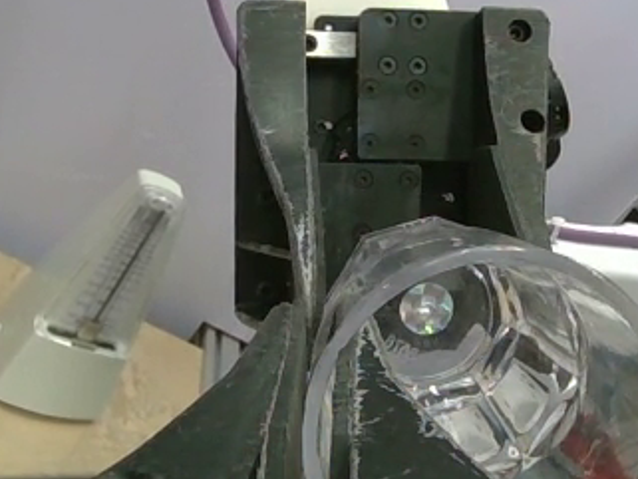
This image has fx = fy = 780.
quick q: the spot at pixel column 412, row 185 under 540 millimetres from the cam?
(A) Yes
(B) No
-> (A)
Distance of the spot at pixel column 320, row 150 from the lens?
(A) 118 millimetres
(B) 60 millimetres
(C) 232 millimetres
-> (C)
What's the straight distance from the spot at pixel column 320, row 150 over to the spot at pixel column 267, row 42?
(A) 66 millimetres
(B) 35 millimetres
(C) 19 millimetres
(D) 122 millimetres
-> (B)
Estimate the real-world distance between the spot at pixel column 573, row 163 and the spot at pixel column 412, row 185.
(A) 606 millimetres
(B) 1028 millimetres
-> (A)
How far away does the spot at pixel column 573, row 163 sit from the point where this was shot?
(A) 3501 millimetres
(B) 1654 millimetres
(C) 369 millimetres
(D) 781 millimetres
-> (D)
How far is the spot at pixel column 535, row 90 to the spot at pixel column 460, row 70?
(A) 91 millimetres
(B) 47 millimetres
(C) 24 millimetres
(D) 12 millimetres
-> (C)
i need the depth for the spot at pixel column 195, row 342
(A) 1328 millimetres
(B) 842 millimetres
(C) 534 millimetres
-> (B)
